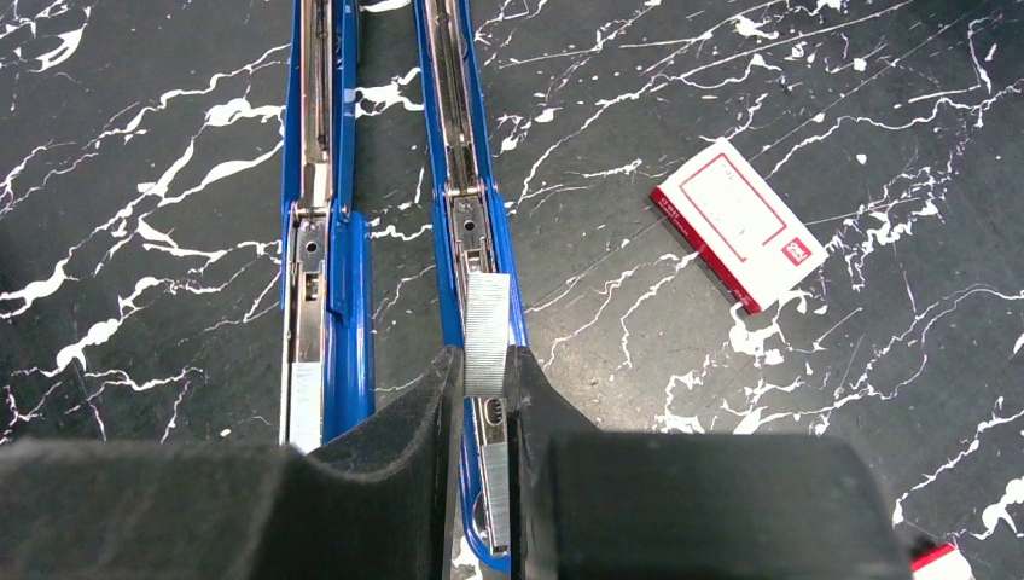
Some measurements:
[request] The length of the small white staple box at [758, 248] is what?
[reply] About 6.8 centimetres.
[request] Could a parallel gripper set to 2 centimetres close around the small white staple box at [758, 248]? Write 1 for yes and 0 for no.
[reply] 0
[request] What's the camera depth reading for the small white staple box at [758, 248]?
[reply] 21.8 centimetres from the camera.
[request] depth from camera for the red label at [795, 250]
[reply] About 21.8 centimetres.
